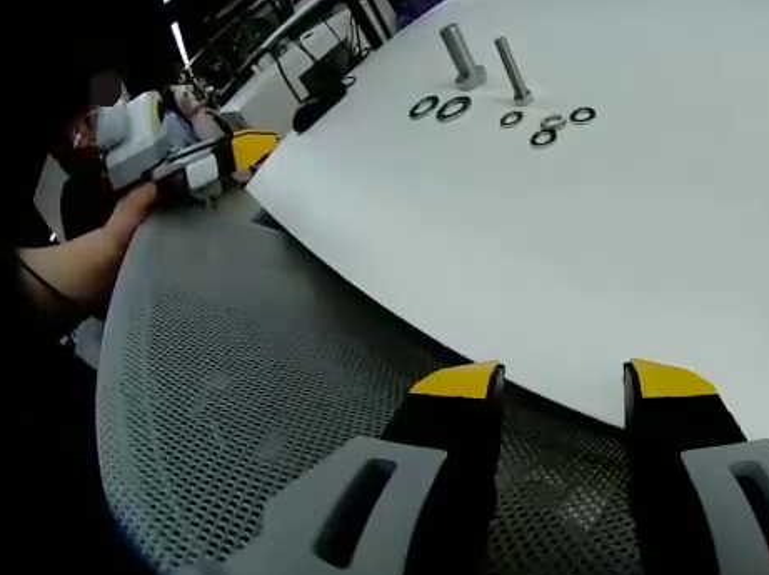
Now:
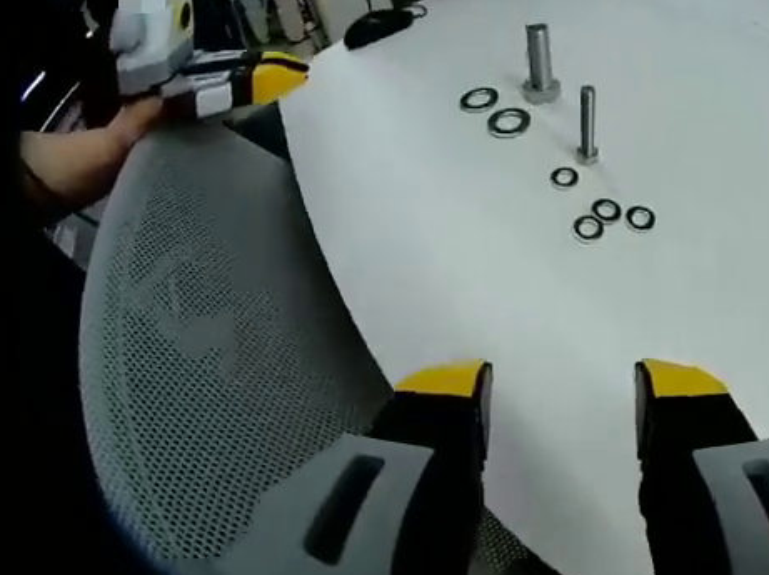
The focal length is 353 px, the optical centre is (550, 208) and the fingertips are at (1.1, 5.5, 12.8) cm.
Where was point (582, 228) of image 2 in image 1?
[538, 140]
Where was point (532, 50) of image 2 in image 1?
[452, 48]
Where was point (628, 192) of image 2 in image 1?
[566, 107]
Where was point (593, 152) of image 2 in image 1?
[526, 93]
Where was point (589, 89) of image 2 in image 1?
[502, 39]
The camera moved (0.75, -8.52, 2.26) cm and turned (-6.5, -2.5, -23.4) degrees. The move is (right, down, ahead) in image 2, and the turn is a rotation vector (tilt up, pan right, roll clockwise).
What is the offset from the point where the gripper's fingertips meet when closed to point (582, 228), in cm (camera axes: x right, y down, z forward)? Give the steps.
Match in image 1: (538, 140)
Lens distortion: small
Corrected for the turn = (538, 140) rotated by (6.5, 2.5, 23.4) degrees = (590, 102)
Shift in y = 102 − 228 = -126 px
Pixels from centre = 102 − 208 = -106 px
Depth = (focal length × move down − pixels from centre × move ahead) / shift = (353 × (-8.52) − (-106) × 2.26) / (-126) = (-3007.56 − (-239.56)) / (-126) = -2768 / (-126) = 22.0 cm
Right of the camera = (x − centre x) × depth / focal length = (582 − 550) × 22.0 / 353 = 2.0 cm
Down from the camera = (y − centre y) × depth / focal length = (228 − 208) × 22.0 / 353 = 1.2 cm
Offset = (right, down, depth) − fingertips = (2.0, 1.2, 22.0) − (1.1, 5.5, 12.8) = (0.9, -4.3, 9.2) cm
If I closed now, would that point be between the fingertips? no
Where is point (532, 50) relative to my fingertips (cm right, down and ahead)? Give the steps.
Match in image 1: (452, 48)
Lens distortion: too large to triangulate
Depth by eye ≈ 26.3 cm
Right of the camera ≈ -1.4 cm
Down from the camera ≈ -12.7 cm
Offset = (right, down, depth) − fingertips = (-1.4, -12.7, 26.3) − (1.1, 5.5, 12.8) = (-2.5, -18.2, 13.5) cm
If I closed now, would that point be between the fingertips? no
